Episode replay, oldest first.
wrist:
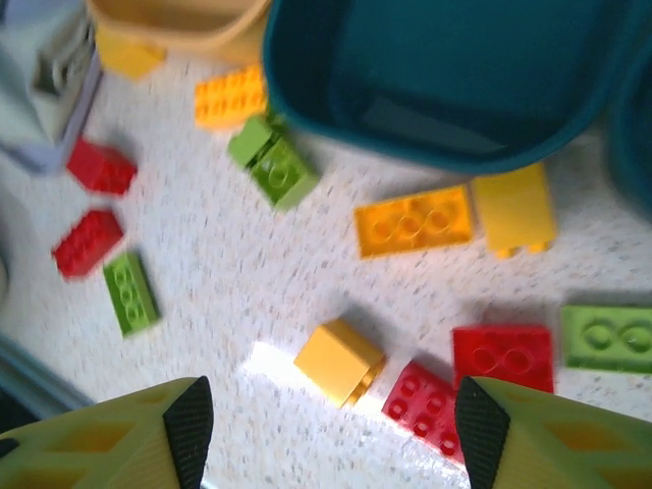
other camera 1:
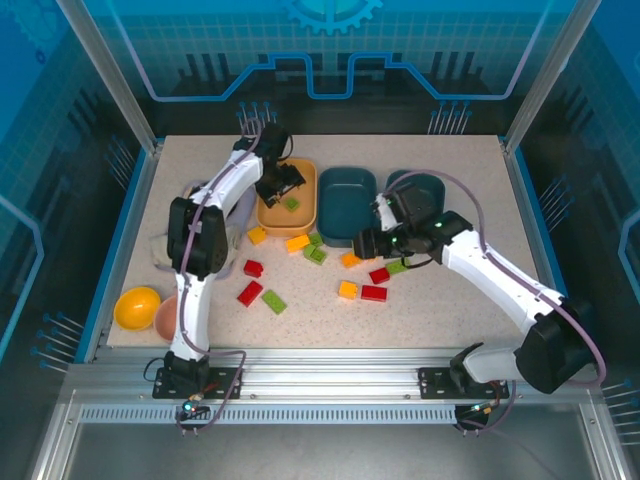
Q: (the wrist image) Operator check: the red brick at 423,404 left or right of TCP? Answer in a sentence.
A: Relative to the end effector, the red brick at 423,404 falls on the right.
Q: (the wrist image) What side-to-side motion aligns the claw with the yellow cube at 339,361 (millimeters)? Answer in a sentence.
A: The left/right displacement of the yellow cube at 339,361 relative to the tool tip is 5 millimetres to the right.
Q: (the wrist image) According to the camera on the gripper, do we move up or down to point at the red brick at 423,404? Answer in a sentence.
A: In the wrist camera image, pointing straight at the red brick at 423,404 requires the gripper to move down.
